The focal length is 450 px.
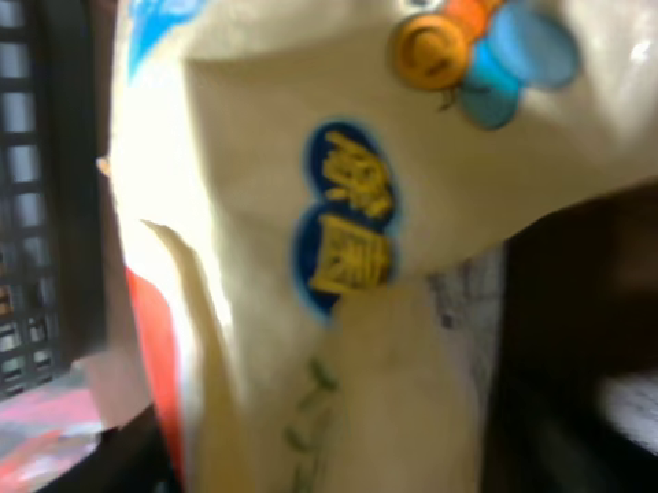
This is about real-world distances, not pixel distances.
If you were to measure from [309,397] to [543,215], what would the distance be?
52 mm

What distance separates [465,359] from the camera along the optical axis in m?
0.082

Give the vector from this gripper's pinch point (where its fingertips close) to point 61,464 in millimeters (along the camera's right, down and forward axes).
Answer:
(-545, 410, 814)

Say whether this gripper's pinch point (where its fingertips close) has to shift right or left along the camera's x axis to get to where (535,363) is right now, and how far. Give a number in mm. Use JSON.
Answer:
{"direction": "right", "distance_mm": 39}

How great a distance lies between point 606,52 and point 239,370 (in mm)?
74

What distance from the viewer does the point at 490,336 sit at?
88 mm

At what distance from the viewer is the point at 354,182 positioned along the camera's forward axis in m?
0.072

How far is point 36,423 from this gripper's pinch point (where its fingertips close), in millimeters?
966

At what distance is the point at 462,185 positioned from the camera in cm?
7.9

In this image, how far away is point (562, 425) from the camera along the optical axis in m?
0.068

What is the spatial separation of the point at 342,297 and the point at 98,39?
0.313 meters

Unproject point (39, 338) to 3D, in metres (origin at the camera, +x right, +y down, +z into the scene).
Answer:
(-0.247, 0.079, 0.383)

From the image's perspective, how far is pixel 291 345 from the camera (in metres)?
0.067

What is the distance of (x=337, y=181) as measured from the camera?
71 millimetres

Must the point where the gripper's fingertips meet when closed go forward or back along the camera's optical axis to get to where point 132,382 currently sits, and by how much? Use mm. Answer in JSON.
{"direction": "forward", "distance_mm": 269}

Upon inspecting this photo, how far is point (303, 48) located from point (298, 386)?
5.5 cm

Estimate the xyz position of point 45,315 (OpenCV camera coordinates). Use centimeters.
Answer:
(-23.9, 5.9, 37.9)

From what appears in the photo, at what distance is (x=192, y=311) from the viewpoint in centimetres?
6.7

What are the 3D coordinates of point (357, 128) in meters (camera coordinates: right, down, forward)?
(0.005, -0.020, 0.073)

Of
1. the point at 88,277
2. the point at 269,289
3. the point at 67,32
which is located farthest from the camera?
the point at 88,277

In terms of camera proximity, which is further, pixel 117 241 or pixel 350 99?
pixel 117 241

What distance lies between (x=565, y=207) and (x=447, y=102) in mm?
28

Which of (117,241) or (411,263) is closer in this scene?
(411,263)

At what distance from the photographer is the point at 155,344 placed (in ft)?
0.234

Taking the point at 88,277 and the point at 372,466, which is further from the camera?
the point at 88,277

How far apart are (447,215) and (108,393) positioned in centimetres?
46.8

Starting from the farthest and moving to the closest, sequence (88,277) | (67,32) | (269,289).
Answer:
(88,277) > (67,32) > (269,289)
